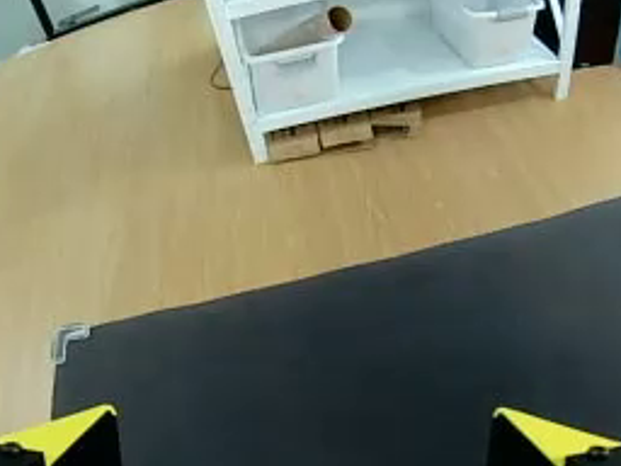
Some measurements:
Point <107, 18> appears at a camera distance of 8.9 feet.
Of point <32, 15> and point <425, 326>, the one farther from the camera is point <32, 15>.
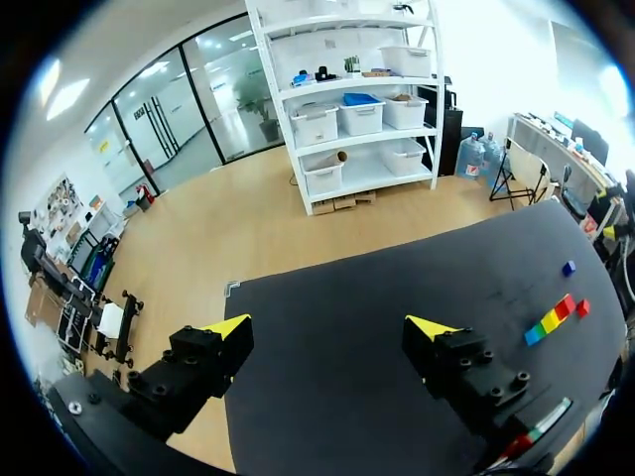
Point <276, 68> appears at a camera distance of 3.7 feet.
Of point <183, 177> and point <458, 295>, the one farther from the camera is point <183, 177>.
